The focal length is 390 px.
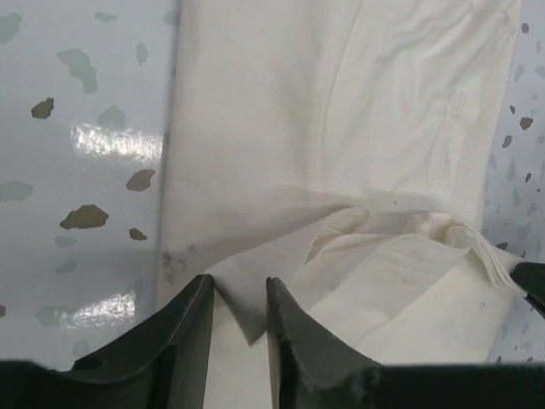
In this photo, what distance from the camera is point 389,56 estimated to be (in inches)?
9.76

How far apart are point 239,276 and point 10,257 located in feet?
0.31

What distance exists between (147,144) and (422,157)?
183mm

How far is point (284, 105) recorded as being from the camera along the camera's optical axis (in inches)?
8.29

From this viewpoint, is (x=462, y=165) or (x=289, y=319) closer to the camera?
(x=289, y=319)

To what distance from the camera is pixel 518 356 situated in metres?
0.38

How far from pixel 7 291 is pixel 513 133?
0.36m

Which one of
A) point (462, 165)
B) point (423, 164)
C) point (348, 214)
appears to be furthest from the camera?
point (462, 165)

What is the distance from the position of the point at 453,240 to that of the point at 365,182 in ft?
0.26

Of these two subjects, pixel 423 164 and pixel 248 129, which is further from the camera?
pixel 423 164

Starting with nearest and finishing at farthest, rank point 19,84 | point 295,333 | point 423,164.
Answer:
point 295,333
point 19,84
point 423,164

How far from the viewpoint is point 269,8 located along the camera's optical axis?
20.2cm

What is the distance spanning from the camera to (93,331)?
0.574 feet

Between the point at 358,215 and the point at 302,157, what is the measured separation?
49 millimetres

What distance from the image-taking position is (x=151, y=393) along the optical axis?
60mm

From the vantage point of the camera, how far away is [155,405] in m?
0.06

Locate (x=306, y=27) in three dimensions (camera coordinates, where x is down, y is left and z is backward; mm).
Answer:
(-95, -18, -214)

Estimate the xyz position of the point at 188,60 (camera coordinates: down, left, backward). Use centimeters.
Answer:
(-6.7, 3.9, -18.4)

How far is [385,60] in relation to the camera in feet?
0.81

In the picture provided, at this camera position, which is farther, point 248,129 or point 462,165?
point 462,165

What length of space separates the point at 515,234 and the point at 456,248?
130 millimetres

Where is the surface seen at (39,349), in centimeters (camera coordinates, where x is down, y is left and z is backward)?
(6.3, 10.2, -16.4)

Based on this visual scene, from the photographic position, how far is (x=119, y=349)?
78 millimetres
